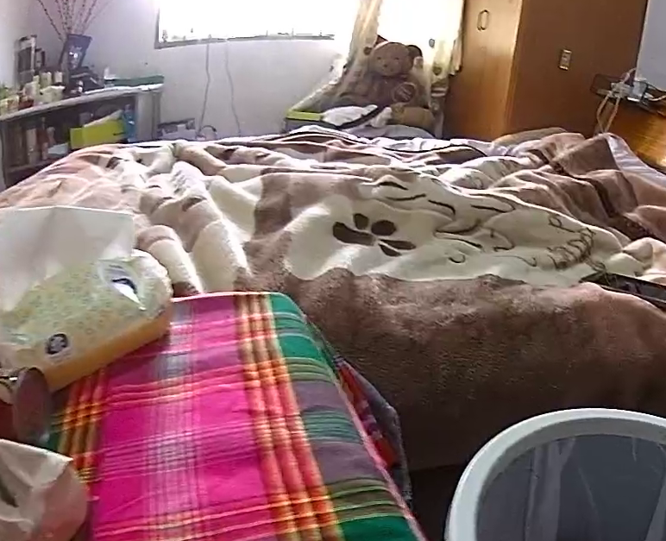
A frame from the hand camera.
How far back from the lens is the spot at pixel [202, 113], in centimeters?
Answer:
257.6 centimeters
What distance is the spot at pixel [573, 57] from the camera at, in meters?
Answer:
1.861 meters
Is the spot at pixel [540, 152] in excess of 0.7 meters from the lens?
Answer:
yes
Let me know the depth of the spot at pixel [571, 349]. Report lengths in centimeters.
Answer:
56.9 centimeters
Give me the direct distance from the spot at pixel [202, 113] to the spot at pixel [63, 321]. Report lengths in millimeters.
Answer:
2446 millimeters
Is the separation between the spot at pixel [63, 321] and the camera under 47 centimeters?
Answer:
yes
